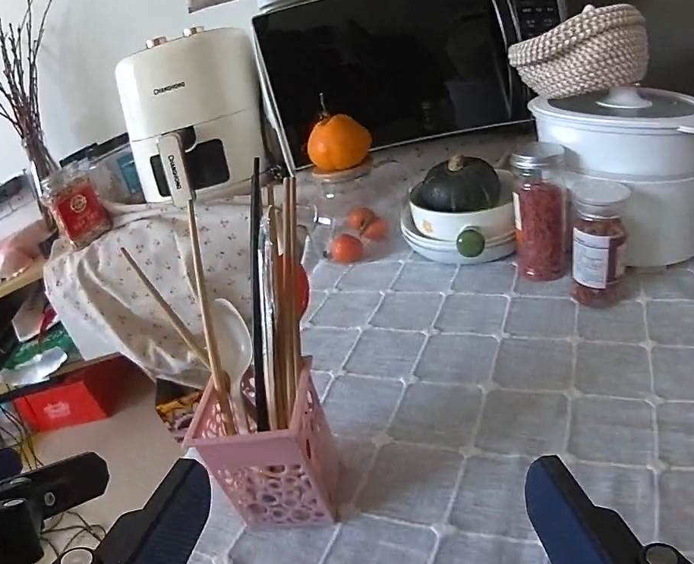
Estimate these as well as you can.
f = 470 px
> Tell me whether the spot at pixel (11, 269) is closer to the camera than the spot at pixel (595, 421). Answer yes or no.
No
> Is the spot at pixel (244, 292) further away from the camera than the spot at pixel (616, 448)? Answer yes or no.
Yes
> Estimate depth: the spot at pixel (379, 383). Use a full sentence.
Along the camera's viewing axis, the spot at pixel (379, 383) is 16.4 in out.
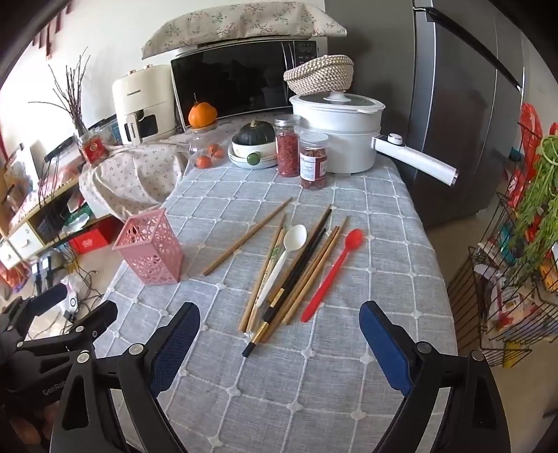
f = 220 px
> Tell me whether the spot at pixel (348, 421) is closer to the camera than the spot at pixel (356, 270). Answer yes or no.
Yes
> Is the spot at pixel (353, 142) further away from the camera than the spot at pixel (179, 299)? Answer yes or no.
Yes
> Estimate depth: the spot at pixel (377, 334). Use a full sentence.
Along the camera's viewing axis, the spot at pixel (377, 334) is 3.3 in out.
